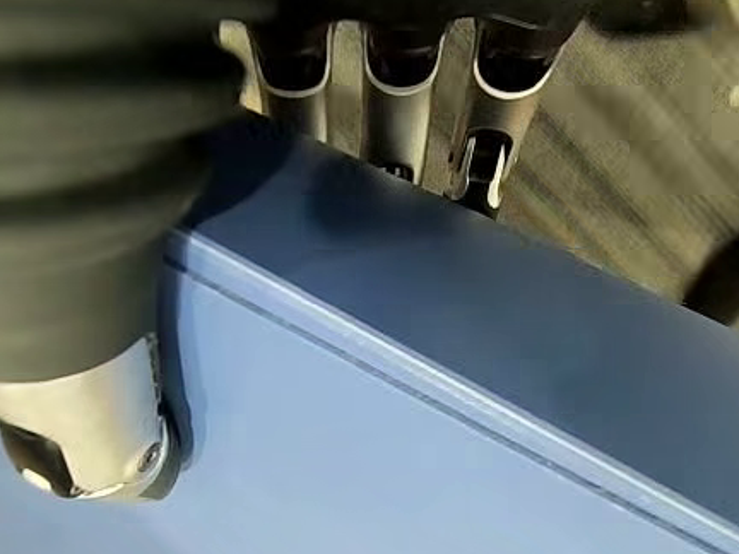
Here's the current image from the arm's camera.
Input: So which is further, the point at (x=142, y=192) or the point at (x=647, y=460)?
Output: point at (x=647, y=460)
Input: How far does the camera sit from the point at (x=621, y=216) in cm?
Output: 68.2
Input: Please verify whether the lens is less than 3 centimetres from the point at (x=120, y=380).
Output: Nope.
Input: Quick check: how far is the point at (x=418, y=455) from the point at (x=120, y=380) in cm?
Output: 4.6
